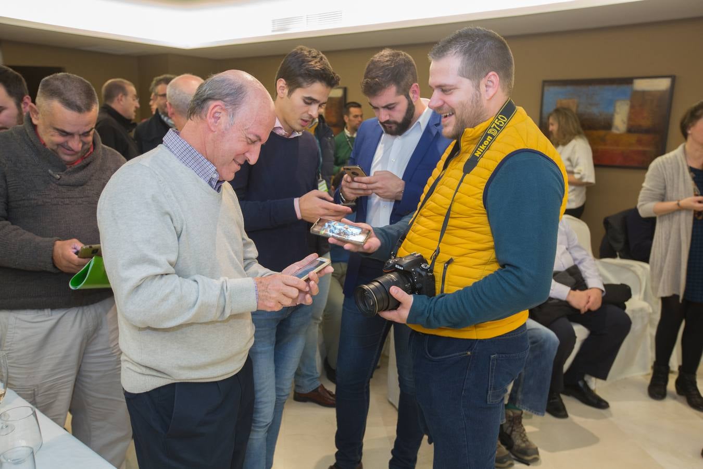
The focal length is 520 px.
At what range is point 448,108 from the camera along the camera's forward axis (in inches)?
57.9

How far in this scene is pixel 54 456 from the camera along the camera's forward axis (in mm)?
1133

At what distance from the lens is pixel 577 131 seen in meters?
5.11

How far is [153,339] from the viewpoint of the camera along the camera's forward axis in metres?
1.30

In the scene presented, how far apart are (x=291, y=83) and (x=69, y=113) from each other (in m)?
0.77

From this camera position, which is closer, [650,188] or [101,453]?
[101,453]

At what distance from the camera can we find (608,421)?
9.80 ft

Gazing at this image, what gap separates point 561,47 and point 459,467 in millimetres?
5222

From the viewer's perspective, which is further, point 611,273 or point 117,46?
point 117,46

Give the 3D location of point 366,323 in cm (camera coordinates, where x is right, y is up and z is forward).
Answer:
(6, -36, 206)

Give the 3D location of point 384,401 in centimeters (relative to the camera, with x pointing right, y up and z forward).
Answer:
(20, -101, 313)

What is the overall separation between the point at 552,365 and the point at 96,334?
232cm

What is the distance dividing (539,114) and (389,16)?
6.78 ft

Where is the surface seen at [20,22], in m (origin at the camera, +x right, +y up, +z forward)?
(-3.47, 2.22, 5.42)

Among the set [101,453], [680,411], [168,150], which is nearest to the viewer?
[168,150]

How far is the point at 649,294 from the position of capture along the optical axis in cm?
361

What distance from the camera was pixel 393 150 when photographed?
2236 millimetres

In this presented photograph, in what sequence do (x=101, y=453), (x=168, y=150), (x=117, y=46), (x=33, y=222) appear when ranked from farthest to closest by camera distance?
(x=117, y=46) → (x=101, y=453) → (x=33, y=222) → (x=168, y=150)

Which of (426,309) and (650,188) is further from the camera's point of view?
(650,188)

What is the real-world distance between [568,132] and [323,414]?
3728 mm

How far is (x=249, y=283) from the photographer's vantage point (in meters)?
1.32

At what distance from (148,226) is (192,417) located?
0.52m

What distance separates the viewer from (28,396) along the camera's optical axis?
183 cm
